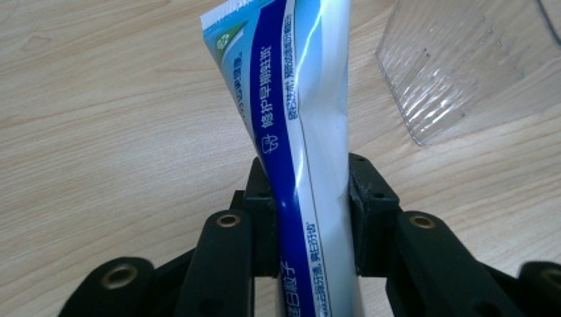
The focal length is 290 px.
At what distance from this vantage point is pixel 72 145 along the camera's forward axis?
0.625 ft

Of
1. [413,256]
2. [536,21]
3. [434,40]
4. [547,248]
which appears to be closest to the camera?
[413,256]

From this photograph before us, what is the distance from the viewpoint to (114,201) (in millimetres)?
181

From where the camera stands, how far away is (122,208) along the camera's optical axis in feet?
0.588

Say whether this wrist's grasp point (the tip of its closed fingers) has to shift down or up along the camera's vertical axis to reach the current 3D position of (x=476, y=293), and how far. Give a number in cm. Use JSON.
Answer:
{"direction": "down", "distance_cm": 1.6}

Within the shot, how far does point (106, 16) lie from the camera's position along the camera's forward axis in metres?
0.219

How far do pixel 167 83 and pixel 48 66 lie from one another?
8.9 centimetres

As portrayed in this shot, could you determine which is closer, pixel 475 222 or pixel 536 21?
pixel 536 21

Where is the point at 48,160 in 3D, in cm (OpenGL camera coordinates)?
(-15.3, -0.1, -18.8)

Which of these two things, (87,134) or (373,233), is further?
(87,134)

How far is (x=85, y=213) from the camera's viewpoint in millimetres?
178

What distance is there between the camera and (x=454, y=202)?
0.181m

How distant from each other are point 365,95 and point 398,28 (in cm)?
4.6

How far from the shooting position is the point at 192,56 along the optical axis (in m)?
0.209

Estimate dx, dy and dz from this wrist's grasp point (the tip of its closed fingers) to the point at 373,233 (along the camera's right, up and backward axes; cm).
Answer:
(1.5, -1.2, 3.7)

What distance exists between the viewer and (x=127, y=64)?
0.207m

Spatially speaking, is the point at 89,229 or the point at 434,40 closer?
the point at 434,40

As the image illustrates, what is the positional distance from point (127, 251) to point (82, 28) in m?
0.171

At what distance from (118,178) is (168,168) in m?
0.033

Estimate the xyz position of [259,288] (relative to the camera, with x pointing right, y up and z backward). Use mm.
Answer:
(-12, -76, -167)

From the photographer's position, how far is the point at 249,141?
0.191 m

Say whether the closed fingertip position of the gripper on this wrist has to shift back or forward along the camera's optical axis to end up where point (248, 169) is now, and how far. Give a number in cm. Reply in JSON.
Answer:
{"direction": "forward", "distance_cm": 7.3}

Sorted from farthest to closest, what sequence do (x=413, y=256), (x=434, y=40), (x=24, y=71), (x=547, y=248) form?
(x=24, y=71) > (x=547, y=248) > (x=434, y=40) > (x=413, y=256)

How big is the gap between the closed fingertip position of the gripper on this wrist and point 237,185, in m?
0.080

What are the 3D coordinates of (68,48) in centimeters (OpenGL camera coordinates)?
(-15.7, 8.2, -21.1)

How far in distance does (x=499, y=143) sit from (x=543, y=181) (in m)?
0.035
